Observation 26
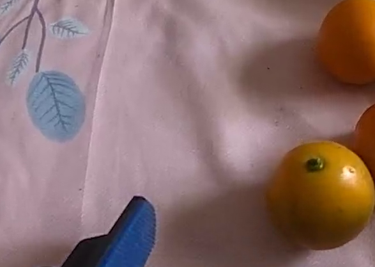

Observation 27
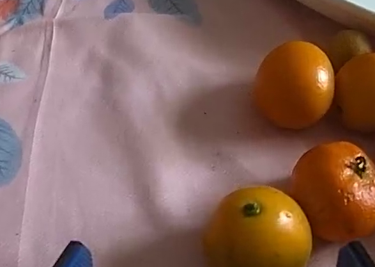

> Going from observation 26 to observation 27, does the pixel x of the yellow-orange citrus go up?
no
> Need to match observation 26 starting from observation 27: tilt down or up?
down
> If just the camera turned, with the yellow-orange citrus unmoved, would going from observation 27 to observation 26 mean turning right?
no
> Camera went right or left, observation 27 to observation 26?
left
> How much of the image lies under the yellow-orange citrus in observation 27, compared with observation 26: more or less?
less
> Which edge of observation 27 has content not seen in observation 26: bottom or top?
top
